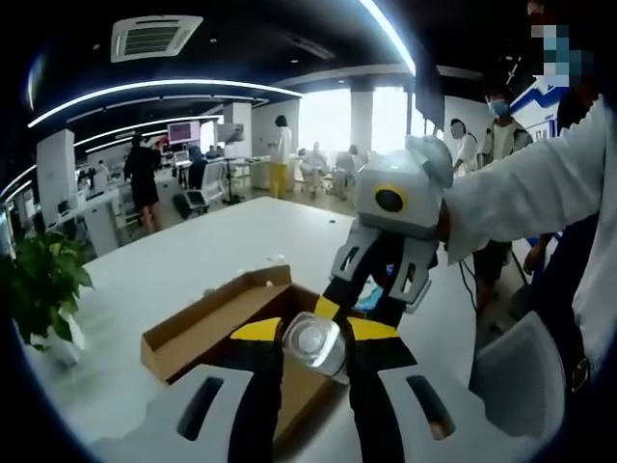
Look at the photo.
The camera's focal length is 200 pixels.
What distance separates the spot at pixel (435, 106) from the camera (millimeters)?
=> 777 mm
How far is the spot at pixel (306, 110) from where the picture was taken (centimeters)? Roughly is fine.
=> 496 cm
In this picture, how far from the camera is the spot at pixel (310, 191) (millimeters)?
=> 4050 mm
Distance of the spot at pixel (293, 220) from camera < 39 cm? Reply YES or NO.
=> NO
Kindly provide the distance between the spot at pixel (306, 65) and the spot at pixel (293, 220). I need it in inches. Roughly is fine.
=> 161 in
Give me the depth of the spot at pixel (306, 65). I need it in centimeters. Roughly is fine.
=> 321 cm
